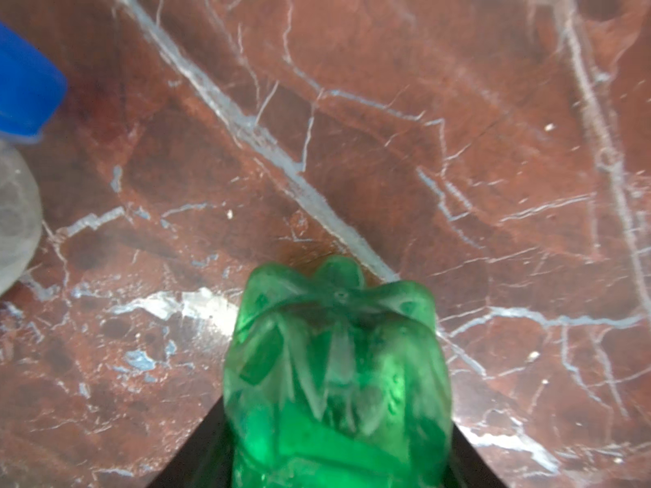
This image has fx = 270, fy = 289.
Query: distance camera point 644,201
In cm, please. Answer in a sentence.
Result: Point 644,201 appears at a camera distance of 10.3 cm.
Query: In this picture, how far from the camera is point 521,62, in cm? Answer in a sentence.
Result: In camera coordinates, point 521,62 has a depth of 9.3 cm.
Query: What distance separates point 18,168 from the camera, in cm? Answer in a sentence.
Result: The camera is separated from point 18,168 by 9.0 cm.
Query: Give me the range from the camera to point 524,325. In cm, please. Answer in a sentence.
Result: In this image, the depth of point 524,325 is roughly 11.0 cm.
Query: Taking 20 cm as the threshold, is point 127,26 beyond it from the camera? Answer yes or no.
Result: No.
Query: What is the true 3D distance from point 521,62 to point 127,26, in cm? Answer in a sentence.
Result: A straight line from point 521,62 to point 127,26 would be 13.0 cm long.
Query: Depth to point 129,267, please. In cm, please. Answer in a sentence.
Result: The distance from the camera to point 129,267 comes out to 10.0 cm.
